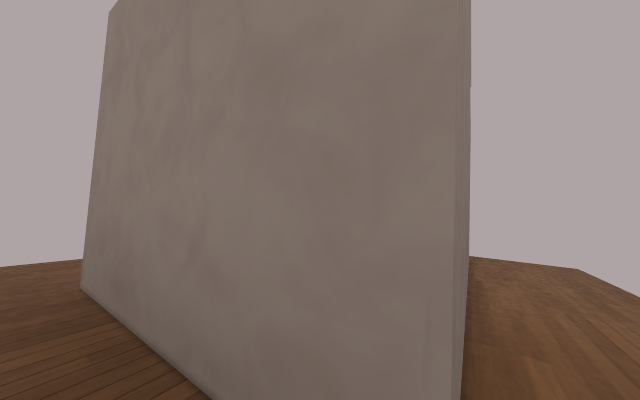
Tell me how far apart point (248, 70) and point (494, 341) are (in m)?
2.115

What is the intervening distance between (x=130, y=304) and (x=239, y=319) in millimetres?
1061

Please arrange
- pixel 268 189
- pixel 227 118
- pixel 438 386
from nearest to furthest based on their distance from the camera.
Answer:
pixel 438 386, pixel 268 189, pixel 227 118

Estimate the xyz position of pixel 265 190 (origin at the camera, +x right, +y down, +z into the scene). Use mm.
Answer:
(-202, -35, 856)

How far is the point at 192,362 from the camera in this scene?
1.030 metres

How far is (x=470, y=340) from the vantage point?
1494 millimetres

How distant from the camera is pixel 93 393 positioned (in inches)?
36.88

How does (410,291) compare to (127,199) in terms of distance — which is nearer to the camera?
(410,291)

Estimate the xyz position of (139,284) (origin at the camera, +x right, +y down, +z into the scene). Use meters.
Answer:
(-1.091, 0.511, 1.392)

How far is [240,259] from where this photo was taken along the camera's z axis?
904mm

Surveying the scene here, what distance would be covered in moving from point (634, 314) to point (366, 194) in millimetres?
3255

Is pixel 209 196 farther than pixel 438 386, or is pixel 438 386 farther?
pixel 209 196

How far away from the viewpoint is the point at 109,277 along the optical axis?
66.11 inches

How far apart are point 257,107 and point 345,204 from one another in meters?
0.556

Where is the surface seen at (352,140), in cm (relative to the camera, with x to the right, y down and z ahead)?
(9.5, -17.4, 67.2)

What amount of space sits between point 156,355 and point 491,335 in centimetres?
205.7

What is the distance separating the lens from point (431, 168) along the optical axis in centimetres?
55.1

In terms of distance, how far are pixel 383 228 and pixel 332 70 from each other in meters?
0.517

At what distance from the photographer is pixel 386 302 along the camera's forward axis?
0.585m

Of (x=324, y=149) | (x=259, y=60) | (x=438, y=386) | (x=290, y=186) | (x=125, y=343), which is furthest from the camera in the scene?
(x=125, y=343)

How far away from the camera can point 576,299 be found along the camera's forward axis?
2.428 metres

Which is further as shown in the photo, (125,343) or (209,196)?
(125,343)

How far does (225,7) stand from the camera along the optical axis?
1.096 metres
